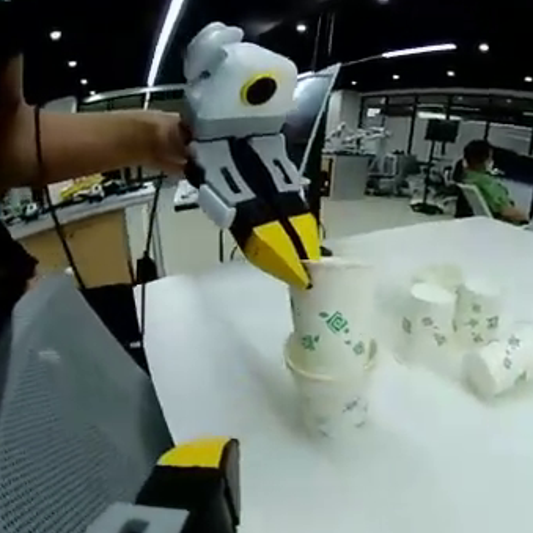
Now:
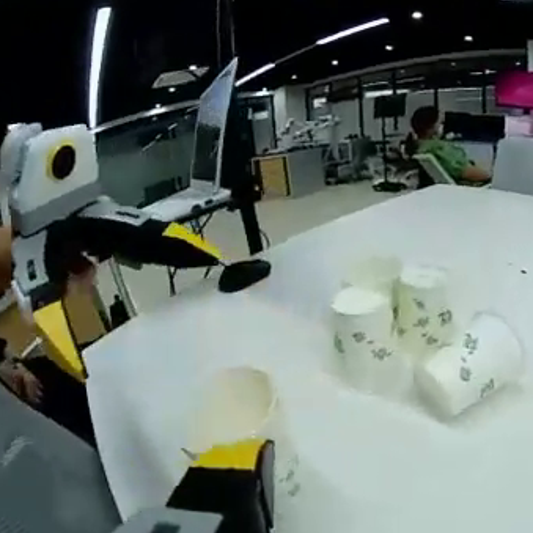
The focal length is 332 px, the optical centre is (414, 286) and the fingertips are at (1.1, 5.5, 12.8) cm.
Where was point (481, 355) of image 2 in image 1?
[520, 352]
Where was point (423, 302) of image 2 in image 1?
[480, 306]
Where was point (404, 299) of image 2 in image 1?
[464, 301]
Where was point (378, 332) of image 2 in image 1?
[442, 321]
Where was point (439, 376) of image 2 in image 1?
[488, 361]
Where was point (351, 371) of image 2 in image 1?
[413, 347]
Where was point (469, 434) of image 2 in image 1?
[503, 414]
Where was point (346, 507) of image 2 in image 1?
[400, 449]
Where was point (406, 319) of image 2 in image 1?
[460, 318]
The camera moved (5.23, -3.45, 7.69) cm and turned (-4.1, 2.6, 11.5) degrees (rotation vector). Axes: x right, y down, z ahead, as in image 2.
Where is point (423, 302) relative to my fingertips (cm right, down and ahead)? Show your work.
In image 1: (480, 306)
Lens distortion: small
Without the rotation = (480, 306) rotated by (4.1, -2.6, -11.5) degrees = (465, 270)
Shift in x = 465 − 423 = 42 px
Pixels from centre = 465 − 414 = 51 px
Depth = (focal length × move right − pixels from centre × move ahead) ÷ shift = (332 × 5.23 − 51 × 7.69) ÷ 42 = (1736.36 − 392.19) ÷ 42 = 1344.17 ÷ 42 = 32.0 cm
Right of the camera = (x − centre x) × depth ÷ focal length = (423 − 414) × 32.0 ÷ 332 = 0.9 cm
Down from the camera = (y − centre y) × depth ÷ focal length = (302 − 286) × 32.0 ÷ 332 = 1.5 cm
From the fingertips = (right, down, depth) − fingertips = (0.9, 1.5, 32.0) − (1.1, 5.5, 12.8) = (-0.2, -4.0, 19.2) cm
If I closed now, would that point be between the fingertips? no
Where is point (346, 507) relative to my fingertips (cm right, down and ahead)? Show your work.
In image 1: (400, 449)
Lens distortion: too large to triangulate
Depth by eye ≈ 19.7 cm
Right of the camera ≈ -4.9 cm
Down from the camera ≈ 15.9 cm
From the fingertips = (right, down, depth) − fingertips = (-4.9, 15.9, 19.7) − (1.1, 5.5, 12.8) = (-6.0, 10.4, 6.9) cm
If I closed now, would that point be between the fingertips? no
